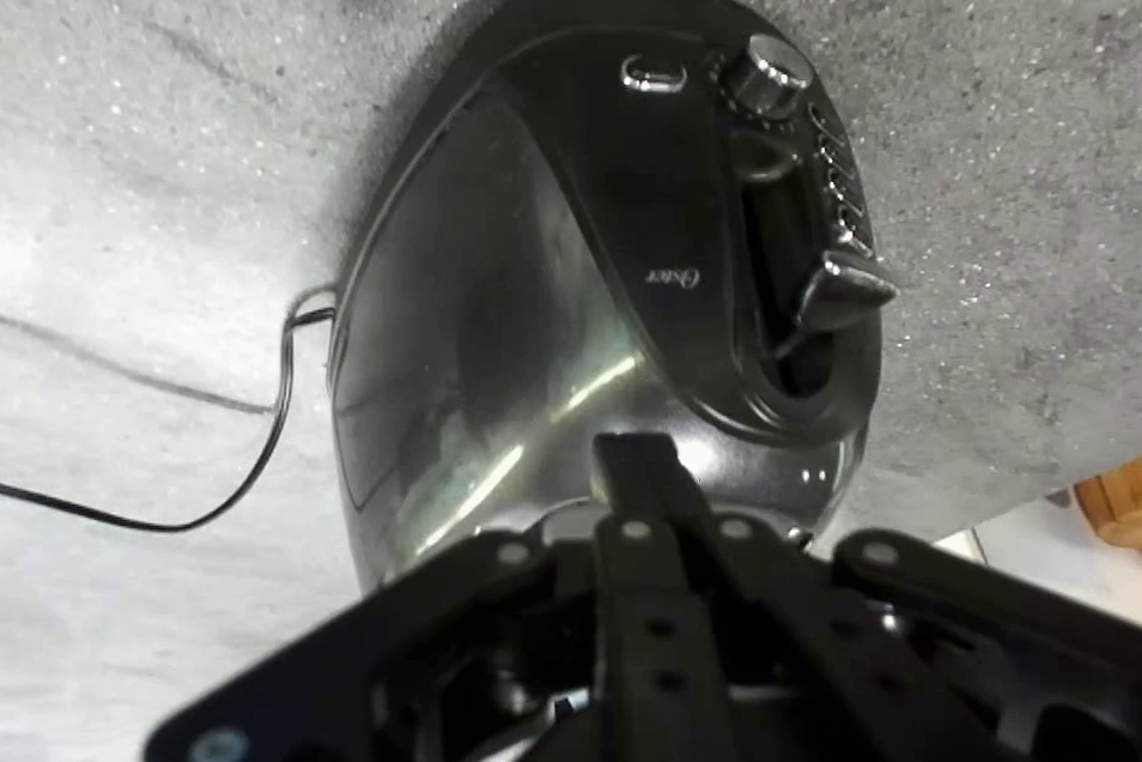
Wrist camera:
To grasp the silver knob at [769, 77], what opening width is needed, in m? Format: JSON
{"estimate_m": 0.02}
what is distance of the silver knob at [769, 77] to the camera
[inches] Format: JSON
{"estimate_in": 10}
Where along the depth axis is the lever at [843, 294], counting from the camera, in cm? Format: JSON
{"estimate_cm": 25}
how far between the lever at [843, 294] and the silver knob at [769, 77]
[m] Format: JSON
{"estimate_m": 0.07}
